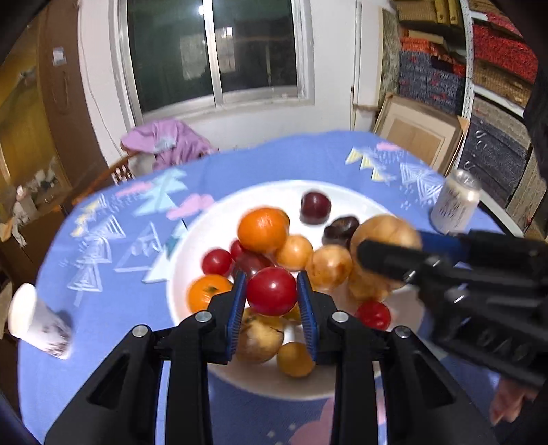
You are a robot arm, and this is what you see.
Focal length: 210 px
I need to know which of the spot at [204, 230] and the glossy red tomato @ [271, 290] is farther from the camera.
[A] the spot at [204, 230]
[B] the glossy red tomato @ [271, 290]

[A] the spot at [204, 230]

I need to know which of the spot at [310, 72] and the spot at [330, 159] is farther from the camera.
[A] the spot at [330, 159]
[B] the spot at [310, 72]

[B] the spot at [310, 72]

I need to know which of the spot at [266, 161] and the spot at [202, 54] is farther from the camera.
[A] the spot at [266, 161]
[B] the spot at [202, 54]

[B] the spot at [202, 54]

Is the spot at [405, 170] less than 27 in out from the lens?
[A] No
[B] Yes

[B] Yes

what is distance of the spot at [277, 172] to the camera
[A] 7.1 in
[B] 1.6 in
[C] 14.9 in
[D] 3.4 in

[C] 14.9 in

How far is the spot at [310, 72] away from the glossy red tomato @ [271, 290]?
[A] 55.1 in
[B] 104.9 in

[A] 55.1 in

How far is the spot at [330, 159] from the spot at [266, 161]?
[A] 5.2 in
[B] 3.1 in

[A] 5.2 in

